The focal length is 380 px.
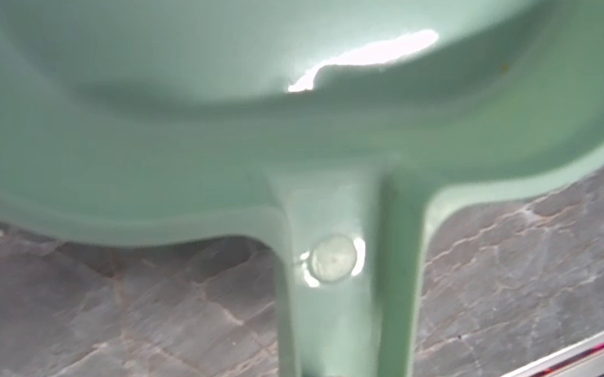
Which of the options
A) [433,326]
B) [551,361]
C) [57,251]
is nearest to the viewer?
[57,251]

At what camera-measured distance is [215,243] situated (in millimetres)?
102

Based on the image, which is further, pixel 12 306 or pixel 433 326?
pixel 433 326

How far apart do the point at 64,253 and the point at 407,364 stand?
84mm

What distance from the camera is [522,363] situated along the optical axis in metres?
0.18

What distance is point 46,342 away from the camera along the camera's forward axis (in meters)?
0.10

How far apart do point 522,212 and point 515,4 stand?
0.07 meters

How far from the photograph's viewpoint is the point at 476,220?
0.407ft

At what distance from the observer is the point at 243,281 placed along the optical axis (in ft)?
0.36

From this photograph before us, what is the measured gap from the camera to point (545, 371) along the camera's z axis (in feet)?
0.65

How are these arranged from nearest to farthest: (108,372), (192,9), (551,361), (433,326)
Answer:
(192,9) → (108,372) → (433,326) → (551,361)

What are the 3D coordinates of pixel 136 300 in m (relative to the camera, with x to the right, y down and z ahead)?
(-0.046, 0.029, 0.104)

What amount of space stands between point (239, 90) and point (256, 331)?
0.250 feet

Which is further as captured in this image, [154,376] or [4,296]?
[154,376]

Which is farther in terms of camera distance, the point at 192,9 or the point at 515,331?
the point at 515,331

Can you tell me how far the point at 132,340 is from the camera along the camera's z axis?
11.0 centimetres

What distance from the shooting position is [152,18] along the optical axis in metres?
0.07

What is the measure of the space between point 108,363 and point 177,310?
0.03m

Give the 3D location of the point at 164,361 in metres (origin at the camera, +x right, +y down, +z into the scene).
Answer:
(-0.044, 0.051, 0.117)

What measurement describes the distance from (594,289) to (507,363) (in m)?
0.05

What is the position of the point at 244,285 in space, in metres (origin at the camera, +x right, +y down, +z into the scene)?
(-0.017, 0.027, 0.111)

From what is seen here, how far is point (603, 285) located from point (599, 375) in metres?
0.08

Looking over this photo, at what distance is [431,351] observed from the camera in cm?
15.3
